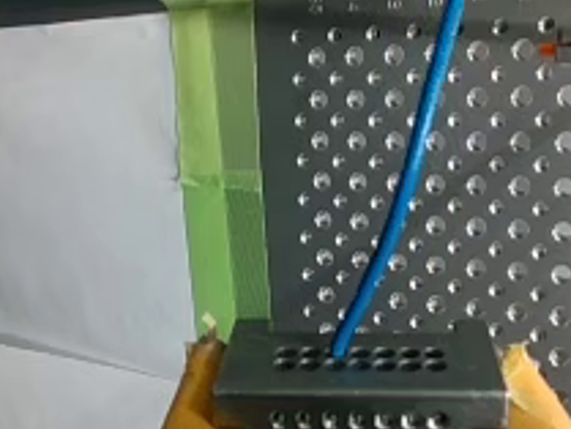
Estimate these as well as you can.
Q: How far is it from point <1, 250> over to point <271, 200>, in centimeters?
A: 20.7 centimeters.
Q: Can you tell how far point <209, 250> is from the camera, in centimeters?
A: 45.8 centimeters.
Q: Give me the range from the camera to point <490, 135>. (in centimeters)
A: 37.2 centimeters.
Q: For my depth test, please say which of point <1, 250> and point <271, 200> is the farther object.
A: Point <1, 250>.
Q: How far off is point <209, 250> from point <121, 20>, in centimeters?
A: 13.1 centimeters.
